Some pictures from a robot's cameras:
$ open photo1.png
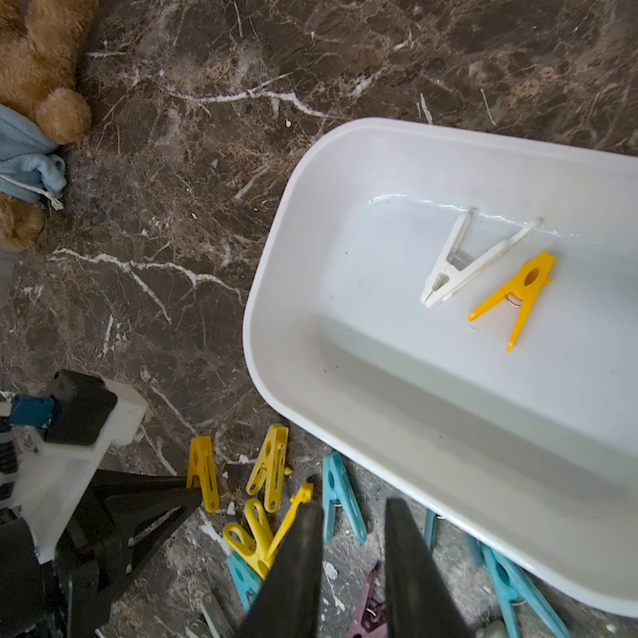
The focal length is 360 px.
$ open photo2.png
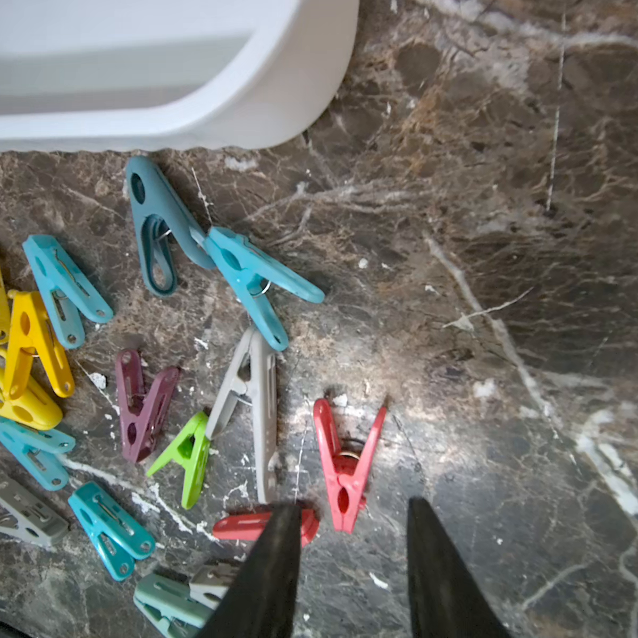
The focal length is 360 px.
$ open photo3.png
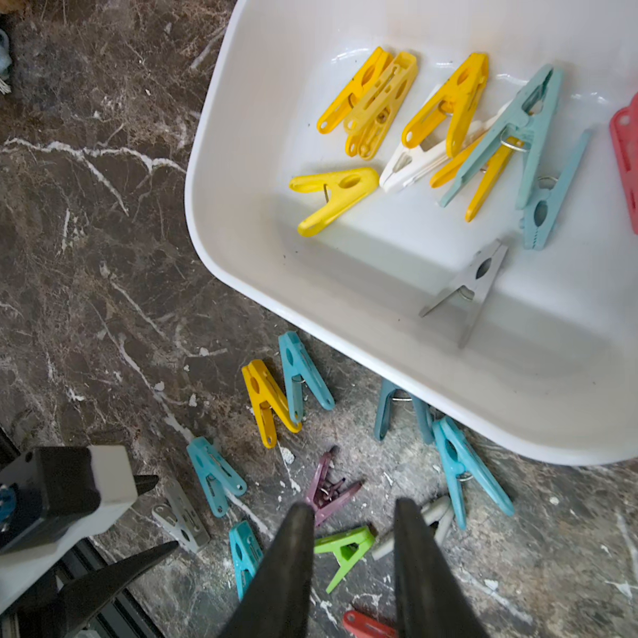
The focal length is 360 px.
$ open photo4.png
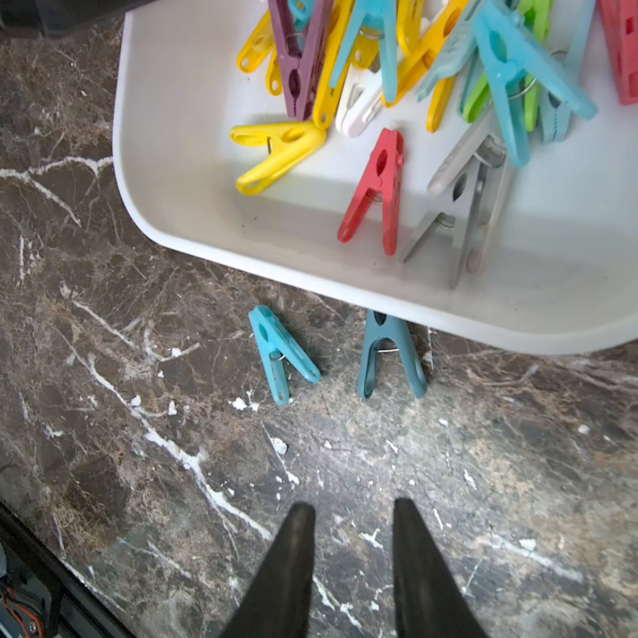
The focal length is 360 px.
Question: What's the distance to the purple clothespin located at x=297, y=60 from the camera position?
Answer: The camera is 6.9 inches from the purple clothespin located at x=297, y=60.

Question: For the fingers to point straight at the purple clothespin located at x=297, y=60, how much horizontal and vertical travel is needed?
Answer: 1.1 inches to the left and 4.5 inches up should do it.

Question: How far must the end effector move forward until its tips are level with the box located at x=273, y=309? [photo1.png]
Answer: 5.8 inches or so.

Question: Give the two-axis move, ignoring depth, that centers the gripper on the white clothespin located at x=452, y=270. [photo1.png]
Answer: 2.4 inches to the right and 0.5 inches up, roughly.

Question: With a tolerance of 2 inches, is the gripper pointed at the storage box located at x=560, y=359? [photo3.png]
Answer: No.

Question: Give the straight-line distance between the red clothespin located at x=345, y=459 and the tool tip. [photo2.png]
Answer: Roughly 2.6 inches.

